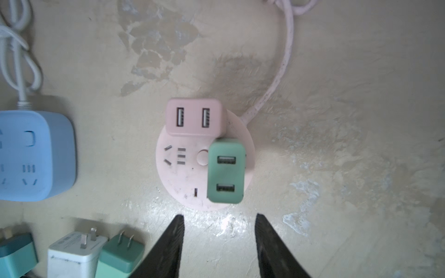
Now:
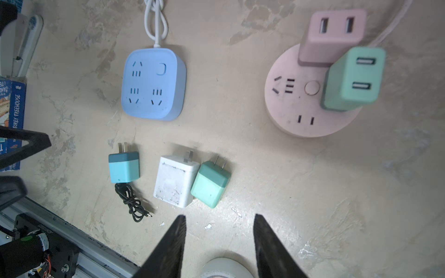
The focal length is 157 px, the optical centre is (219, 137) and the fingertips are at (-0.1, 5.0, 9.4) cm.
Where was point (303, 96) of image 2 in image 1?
[196, 168]
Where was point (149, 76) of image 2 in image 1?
[15, 148]
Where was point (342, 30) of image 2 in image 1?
[199, 124]
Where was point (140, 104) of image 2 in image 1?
[8, 185]
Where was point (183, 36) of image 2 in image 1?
[63, 85]
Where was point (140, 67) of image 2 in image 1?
[0, 136]
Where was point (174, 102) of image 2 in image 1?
[54, 179]
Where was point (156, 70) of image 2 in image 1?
[22, 140]
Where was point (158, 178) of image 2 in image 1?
[49, 275]
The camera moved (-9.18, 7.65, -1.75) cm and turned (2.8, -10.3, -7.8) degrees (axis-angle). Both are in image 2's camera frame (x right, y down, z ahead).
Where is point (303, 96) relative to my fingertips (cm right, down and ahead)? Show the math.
In image 1: (196, 168)
Lens distortion: small
With the camera's turn undone = (196, 168) rotated by (-2.8, 10.3, 7.8) degrees = (220, 174)
Shift in x = 220 − 303 = -83 px
Pixels from centre = 220 − 219 = 1 px
Depth = (focal length × move right − pixels from centre × move ahead) / shift = (157 × (-9.18) − 1 × (-1.75)) / (-83) = (-1441.26 − (-1.75)) / (-83) = -1439.51 / (-83) = 17.3 cm
Right of the camera ≈ 9.2 cm
Down from the camera ≈ -4.2 cm
From the fingertips = (right, down, depth) − fingertips = (9.2, -4.2, 17.3) − (-0.1, 5.0, 9.4) = (9.3, -9.2, 7.9) cm
Between the fingers? no
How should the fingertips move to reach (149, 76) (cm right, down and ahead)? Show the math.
In image 1: (15, 148)
Lens distortion: small
With the camera's turn undone = (15, 148) rotated by (-2.8, 10.3, 7.8) degrees = (77, 132)
Shift in x = 77 − 149 = -72 px
Pixels from centre = 77 − 219 = -142 px
Depth = (focal length × move right − pixels from centre × move ahead) / shift = (157 × (-9.18) − (-142) × (-1.75)) / (-72) = (-1441.26 − 248.5) / (-72) = -1689.76 / (-72) = 23.5 cm
Right of the camera ≈ -10.5 cm
Down from the camera ≈ -8.5 cm
From the fingertips = (right, down, depth) − fingertips = (-10.5, -8.5, 23.5) − (-0.1, 5.0, 9.4) = (-10.4, -13.5, 14.1) cm
Between the fingers? no
